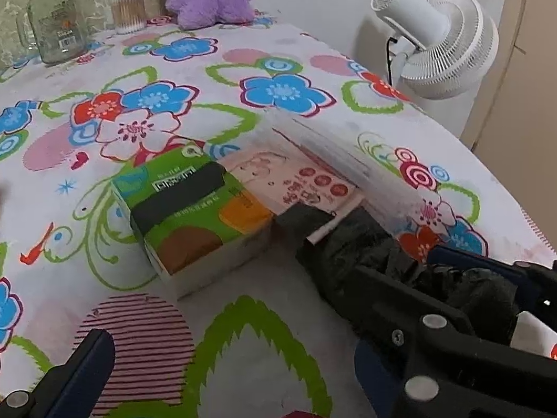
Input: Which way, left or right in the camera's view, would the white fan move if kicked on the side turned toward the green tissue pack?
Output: right
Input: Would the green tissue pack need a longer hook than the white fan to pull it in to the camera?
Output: no
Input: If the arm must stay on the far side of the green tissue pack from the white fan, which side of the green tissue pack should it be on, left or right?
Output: left
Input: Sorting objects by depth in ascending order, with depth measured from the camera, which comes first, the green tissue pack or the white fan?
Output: the green tissue pack
